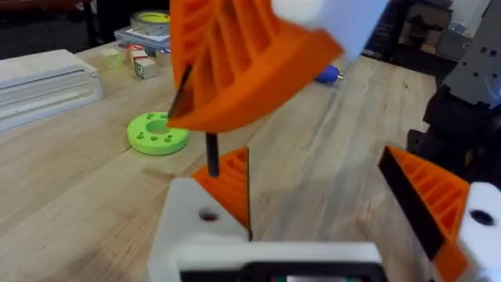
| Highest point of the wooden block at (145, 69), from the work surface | 3 centimetres |
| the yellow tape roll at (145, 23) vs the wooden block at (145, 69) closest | the wooden block |
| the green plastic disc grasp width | 8 centimetres |
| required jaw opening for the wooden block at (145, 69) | 4 centimetres |
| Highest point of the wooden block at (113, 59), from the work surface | 3 centimetres |
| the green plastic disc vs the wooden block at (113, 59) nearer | the green plastic disc |
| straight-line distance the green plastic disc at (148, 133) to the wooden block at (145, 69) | 21 centimetres |
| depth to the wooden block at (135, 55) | 59 centimetres |
